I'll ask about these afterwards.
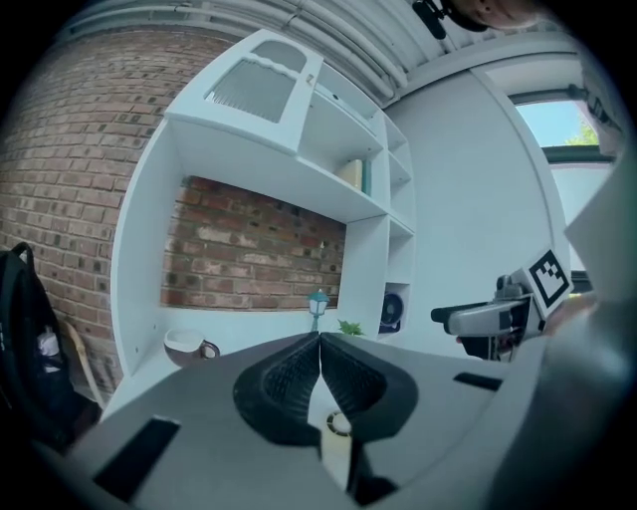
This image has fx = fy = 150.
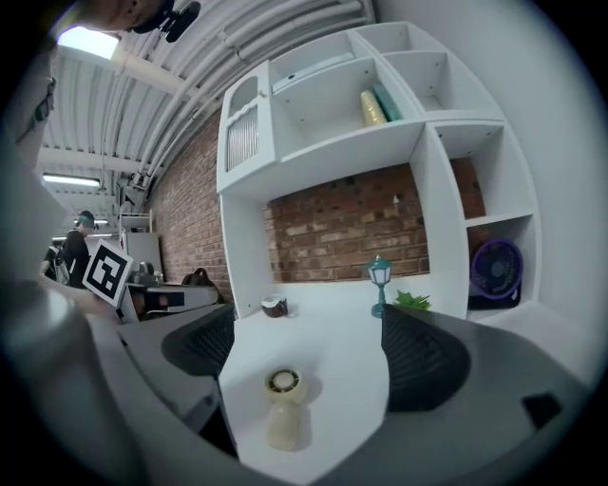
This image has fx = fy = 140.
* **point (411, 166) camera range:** 16.5 inches
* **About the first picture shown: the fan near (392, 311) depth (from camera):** 24.0 inches
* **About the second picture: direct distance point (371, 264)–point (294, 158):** 15.3 inches
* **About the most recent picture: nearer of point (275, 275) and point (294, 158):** point (294, 158)
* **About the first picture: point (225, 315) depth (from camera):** 17.3 inches
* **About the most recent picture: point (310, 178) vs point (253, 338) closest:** point (253, 338)
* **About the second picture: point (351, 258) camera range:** 24.8 inches
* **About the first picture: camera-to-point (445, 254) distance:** 26.6 inches
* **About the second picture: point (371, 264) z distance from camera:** 16.0 inches
